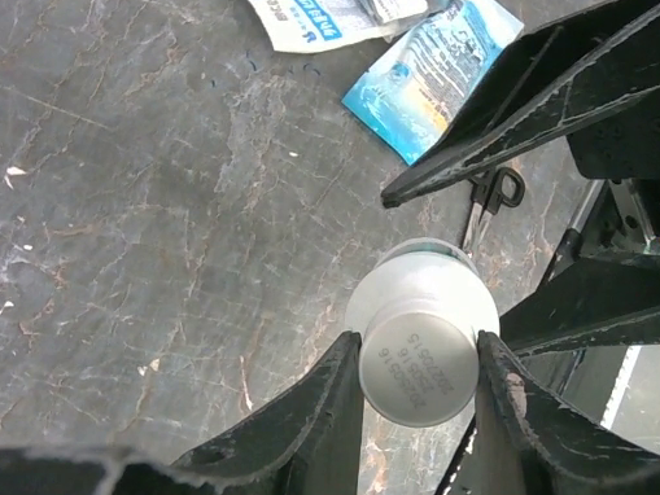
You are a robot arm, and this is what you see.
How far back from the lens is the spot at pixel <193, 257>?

Roughly 0.363 meters

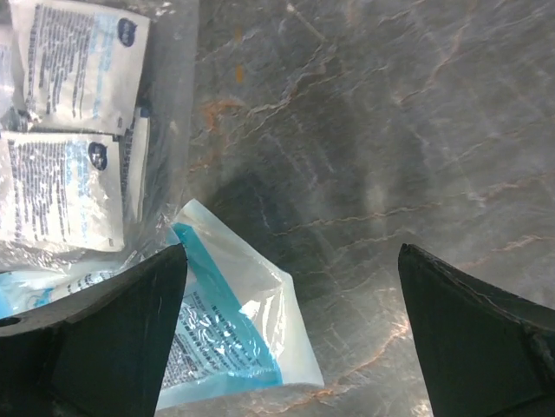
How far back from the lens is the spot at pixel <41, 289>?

Roughly 0.181 meters

